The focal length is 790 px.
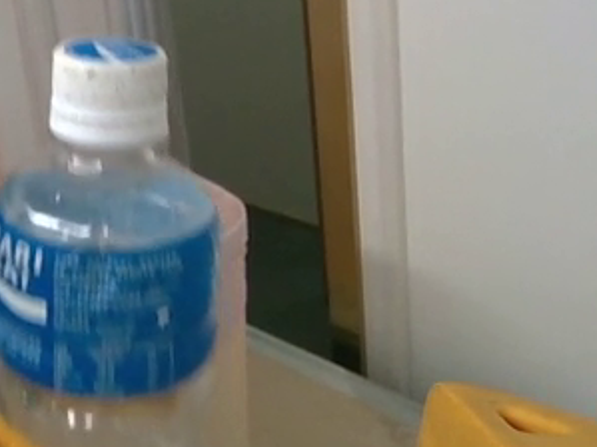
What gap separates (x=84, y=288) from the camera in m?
0.196

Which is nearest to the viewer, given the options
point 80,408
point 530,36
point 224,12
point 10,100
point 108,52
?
point 108,52

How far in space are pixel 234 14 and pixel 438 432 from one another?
3072 millimetres

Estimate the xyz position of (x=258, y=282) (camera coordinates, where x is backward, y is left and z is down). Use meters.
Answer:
(-2.847, 0.148, 0.205)

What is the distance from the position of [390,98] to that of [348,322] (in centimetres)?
31.1

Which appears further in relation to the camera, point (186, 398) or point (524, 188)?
point (524, 188)

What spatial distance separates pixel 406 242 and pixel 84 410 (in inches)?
29.00

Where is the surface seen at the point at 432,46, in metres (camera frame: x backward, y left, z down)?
(-0.808, -0.132, -0.178)

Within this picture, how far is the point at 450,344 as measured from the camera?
0.935 metres

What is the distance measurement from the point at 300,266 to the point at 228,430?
225.9 cm

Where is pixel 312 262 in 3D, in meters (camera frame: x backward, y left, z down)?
(-2.934, -0.042, 0.136)

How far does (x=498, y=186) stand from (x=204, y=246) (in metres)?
0.648

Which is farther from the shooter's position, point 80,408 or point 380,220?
point 380,220

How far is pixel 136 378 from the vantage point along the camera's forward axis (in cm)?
21.0

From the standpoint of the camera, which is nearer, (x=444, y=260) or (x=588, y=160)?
(x=588, y=160)

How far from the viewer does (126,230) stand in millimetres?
197

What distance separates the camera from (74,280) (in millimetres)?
195

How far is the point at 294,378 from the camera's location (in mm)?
951

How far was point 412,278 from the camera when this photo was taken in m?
0.942

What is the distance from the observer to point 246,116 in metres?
3.202

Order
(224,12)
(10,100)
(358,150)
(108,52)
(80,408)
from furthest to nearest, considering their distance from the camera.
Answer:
(224,12)
(358,150)
(10,100)
(80,408)
(108,52)

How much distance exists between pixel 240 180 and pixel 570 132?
2681mm

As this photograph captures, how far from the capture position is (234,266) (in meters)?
0.614
